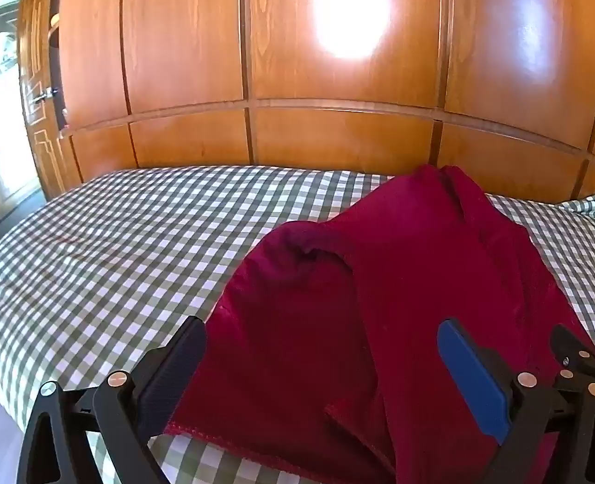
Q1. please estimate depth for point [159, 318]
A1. 282 millimeters

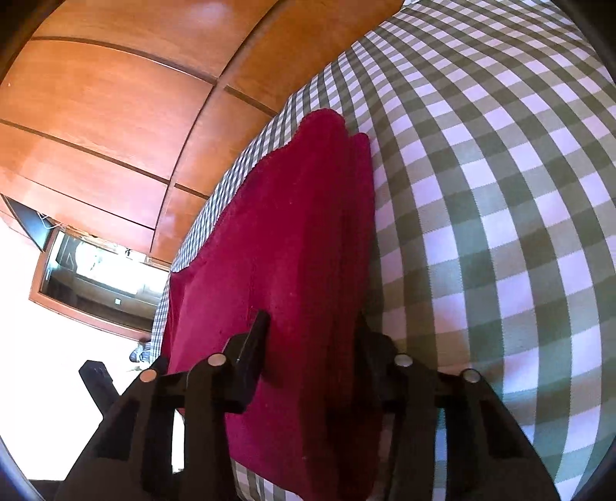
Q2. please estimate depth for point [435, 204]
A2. 98 millimeters

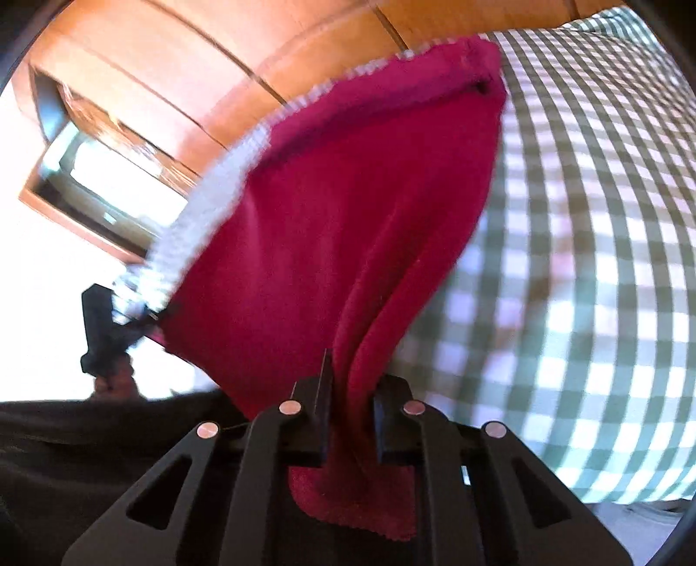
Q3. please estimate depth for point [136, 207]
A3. 1953 millimeters

